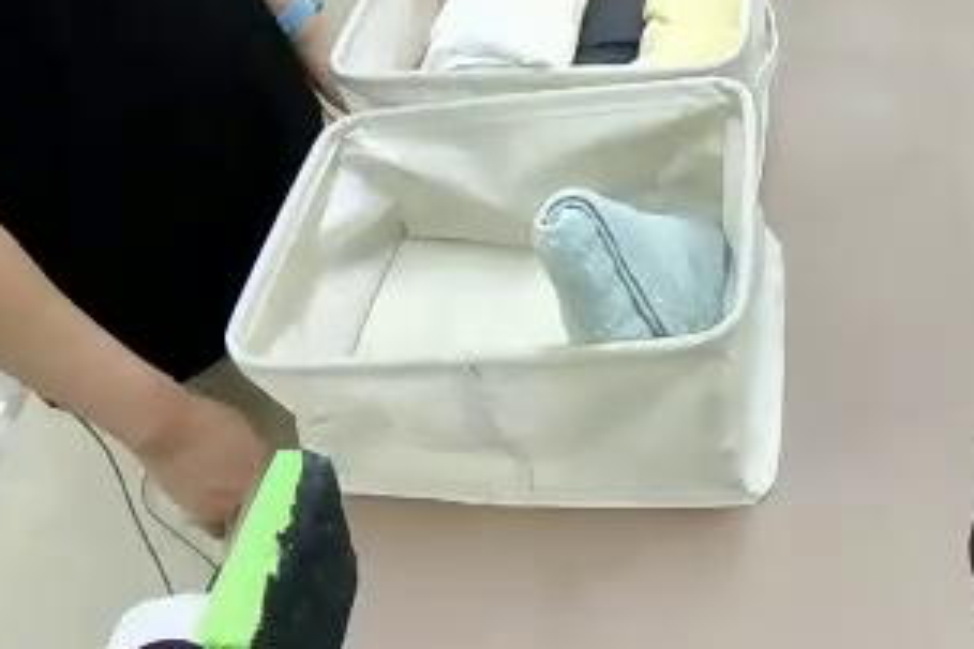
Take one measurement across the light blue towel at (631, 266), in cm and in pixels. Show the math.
Real size ≈ 6.4 cm
Opposite edges: (631, 207), (631, 338)
Size in the image = 338 − 207 = 131 px
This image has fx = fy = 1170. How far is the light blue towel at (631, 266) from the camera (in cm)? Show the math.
Depth = focal length × real size ÷ size in the image = 1170 × 6.4 ÷ 131 = 57.2 cm
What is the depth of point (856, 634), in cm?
55.4
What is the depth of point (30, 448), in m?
1.82
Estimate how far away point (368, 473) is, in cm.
63.7
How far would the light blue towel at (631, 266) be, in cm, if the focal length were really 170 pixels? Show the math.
Depth = focal length × real size ÷ size in the image = 170 × 6.4 ÷ 131 = 8.3 cm
